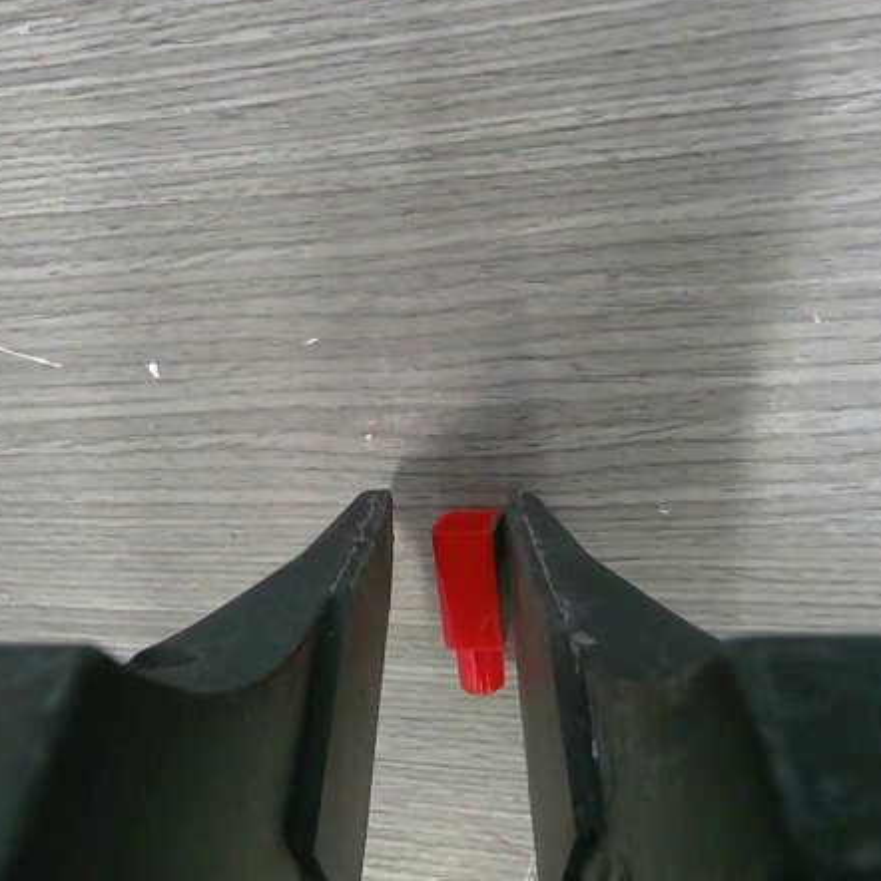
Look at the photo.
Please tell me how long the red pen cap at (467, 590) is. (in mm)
about 36 mm
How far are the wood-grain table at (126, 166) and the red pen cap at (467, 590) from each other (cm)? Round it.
about 11 cm
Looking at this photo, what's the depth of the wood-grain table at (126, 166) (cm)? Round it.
about 16 cm
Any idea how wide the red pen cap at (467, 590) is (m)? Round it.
about 0.01 m
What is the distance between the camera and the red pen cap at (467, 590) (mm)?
about 143 mm
